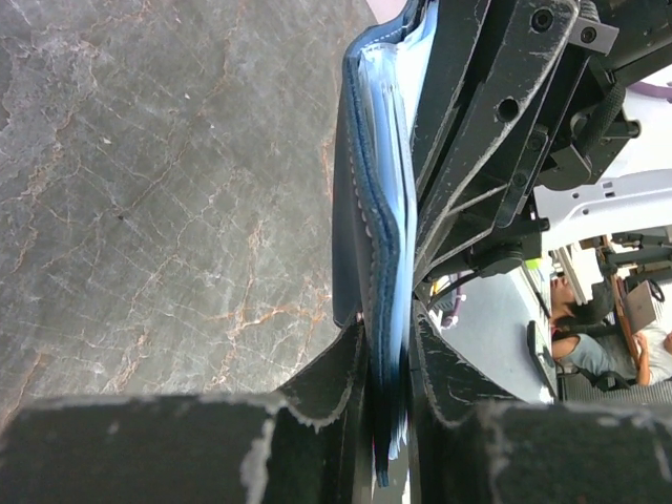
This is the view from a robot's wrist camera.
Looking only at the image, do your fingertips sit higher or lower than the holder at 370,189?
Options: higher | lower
lower
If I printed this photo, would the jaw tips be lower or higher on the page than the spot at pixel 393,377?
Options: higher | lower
higher
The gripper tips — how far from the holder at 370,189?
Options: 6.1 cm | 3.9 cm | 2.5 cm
6.1 cm
